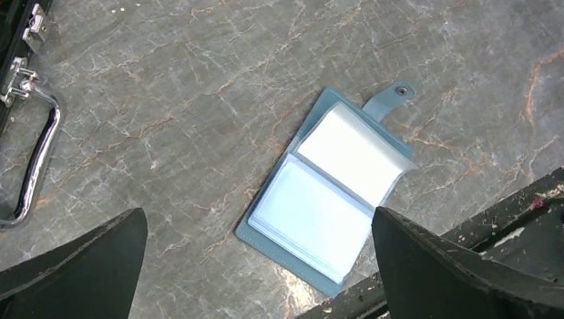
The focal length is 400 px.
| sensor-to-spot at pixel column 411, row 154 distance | 381 millimeters |
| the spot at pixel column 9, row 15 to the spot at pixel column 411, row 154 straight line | 341 millimeters |
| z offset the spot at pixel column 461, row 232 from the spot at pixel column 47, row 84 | 103 millimeters |
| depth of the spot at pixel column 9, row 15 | 254 millimeters |
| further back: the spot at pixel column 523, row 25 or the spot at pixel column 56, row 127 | The spot at pixel column 523, row 25 |
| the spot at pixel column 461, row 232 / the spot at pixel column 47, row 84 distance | 391 millimeters |
